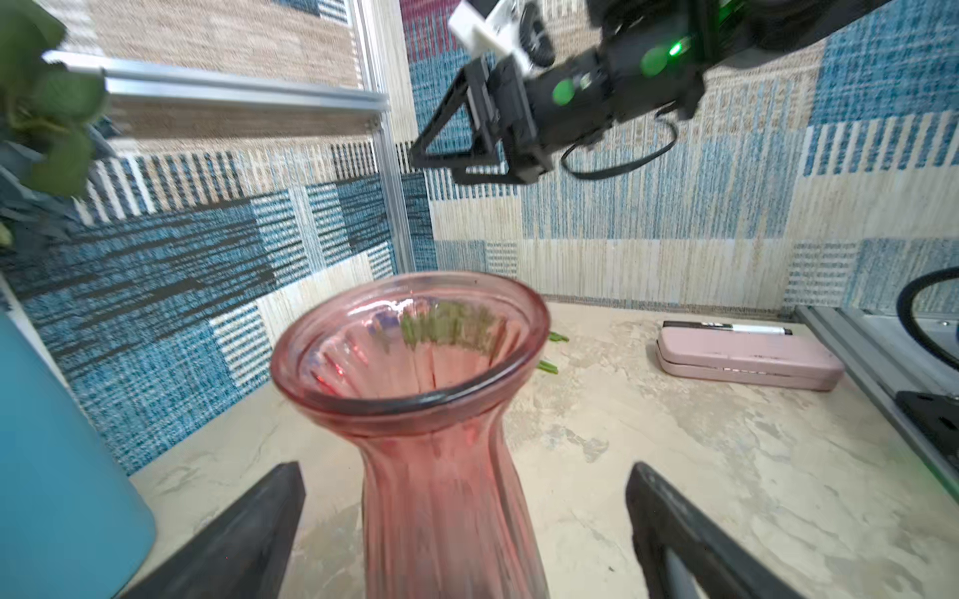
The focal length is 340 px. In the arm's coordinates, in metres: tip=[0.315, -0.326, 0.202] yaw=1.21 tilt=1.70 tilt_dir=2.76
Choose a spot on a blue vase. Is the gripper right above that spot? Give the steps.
Blue vase: pixel (78, 533)
Going straight down, the gripper lands at: (457, 483)
Gap right in the image ≈ -0.289 m
Gap up in the image ≈ 0.104 m (as if seen from straight overhead; perspective puts the point's pixel below the landing spot)
Image right, in the arm's axes = (cos(yaw), sin(yaw)) = (cos(1.21), sin(1.21)) = (0.353, 0.936)
Image up, in the arm's axes = (-sin(yaw), cos(yaw)) = (-0.936, 0.353)
Move = gap right · image right + gap up · image up = -0.289 · (0.353, 0.936) + 0.104 · (-0.936, 0.353) = (-0.199, -0.234) m
New position = tip + move = (0.315, -0.326) + (-0.199, -0.234) = (0.116, -0.560) m
Distance to move = √((-0.199)² + (-0.234)²) = 0.307 m
Lined up (within 0.02 m)? 0.307 ≥ 0.02, so no
